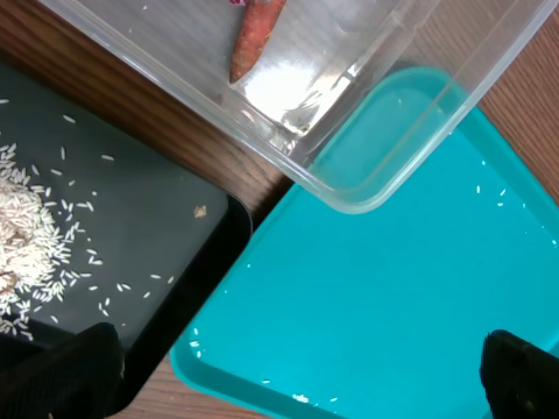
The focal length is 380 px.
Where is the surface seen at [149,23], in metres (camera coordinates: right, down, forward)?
(-0.071, -0.102, 0.212)

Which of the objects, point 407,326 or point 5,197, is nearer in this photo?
point 5,197

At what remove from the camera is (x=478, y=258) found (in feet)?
1.11

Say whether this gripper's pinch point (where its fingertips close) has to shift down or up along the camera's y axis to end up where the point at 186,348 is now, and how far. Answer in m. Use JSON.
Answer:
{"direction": "down", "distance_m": 0.075}

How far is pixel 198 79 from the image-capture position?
8.97 inches

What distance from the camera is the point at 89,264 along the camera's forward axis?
258 millimetres

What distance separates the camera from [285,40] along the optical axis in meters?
0.23

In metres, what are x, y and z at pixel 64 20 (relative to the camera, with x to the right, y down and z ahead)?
(-0.113, -0.100, 0.206)

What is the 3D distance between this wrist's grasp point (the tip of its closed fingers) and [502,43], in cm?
14.8

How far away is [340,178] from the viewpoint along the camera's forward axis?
0.27 m

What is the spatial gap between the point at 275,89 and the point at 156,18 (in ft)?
0.25

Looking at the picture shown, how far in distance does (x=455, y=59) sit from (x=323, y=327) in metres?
0.24

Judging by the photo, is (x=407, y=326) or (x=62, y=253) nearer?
(x=62, y=253)

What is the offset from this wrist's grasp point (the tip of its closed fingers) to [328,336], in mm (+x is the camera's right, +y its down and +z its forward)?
(39, 79, 239)

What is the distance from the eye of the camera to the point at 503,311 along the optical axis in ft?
1.24

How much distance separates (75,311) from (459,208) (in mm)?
306

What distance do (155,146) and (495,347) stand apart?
0.21 meters

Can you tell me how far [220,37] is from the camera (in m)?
0.22

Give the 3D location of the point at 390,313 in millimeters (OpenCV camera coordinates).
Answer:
(102, 96, 341)

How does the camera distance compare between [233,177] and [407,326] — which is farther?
[407,326]

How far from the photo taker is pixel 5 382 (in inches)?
2.59

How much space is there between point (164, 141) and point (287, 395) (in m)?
0.25

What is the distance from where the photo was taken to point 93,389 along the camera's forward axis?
3.40 inches

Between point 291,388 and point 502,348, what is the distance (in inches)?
11.73

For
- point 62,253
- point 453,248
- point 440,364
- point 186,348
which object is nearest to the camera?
point 62,253

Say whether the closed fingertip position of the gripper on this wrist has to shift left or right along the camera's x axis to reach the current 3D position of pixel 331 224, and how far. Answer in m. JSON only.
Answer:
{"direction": "right", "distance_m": 0.035}

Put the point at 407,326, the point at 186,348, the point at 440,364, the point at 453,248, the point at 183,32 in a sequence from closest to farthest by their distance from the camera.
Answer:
the point at 183,32 → the point at 186,348 → the point at 453,248 → the point at 407,326 → the point at 440,364
